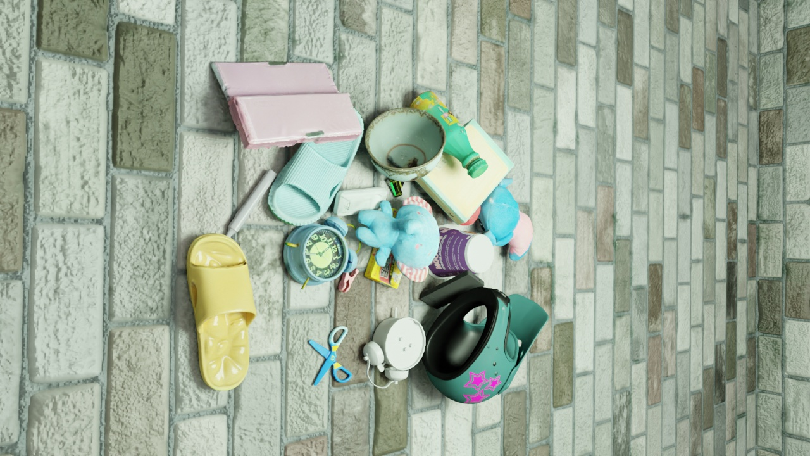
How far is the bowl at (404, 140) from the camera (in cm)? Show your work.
Edge pixels: (364, 143), (444, 143)
Actual size across the line of sight ~ 16.2 cm
Size in the image = 444 - 364 = 80 px
Focal length ~ 580 px
Distance from the camera = focal length * actual size / size in the image = 580 * 16.2 / 80 = 117.5 cm
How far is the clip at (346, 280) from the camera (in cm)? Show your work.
Edge pixels: (356, 267), (342, 292)
Actual size across the line of sight ~ 5.6 cm
Size in the image = sqrt((356 - 342)**2 + (292 - 267)**2) = 29 px
Distance from the camera = focal length * actual size / size in the image = 580 * 5.6 / 29 = 112.0 cm
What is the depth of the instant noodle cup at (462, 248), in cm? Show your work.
Edge pixels: (433, 258), (494, 258)
Actual size across the line of sight ~ 13.2 cm
Size in the image = 494 - 433 = 61 px
Distance from the camera = focal length * actual size / size in the image = 580 * 13.2 / 61 = 125.5 cm
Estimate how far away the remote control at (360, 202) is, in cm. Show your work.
Edge pixels: (334, 204), (386, 199)
Actual size across the line of sight ~ 10.4 cm
Size in the image = sqrt((386 - 334)**2 + (204 - 199)**2) = 52 px
Distance from the camera = focal length * actual size / size in the image = 580 * 10.4 / 52 = 116.0 cm
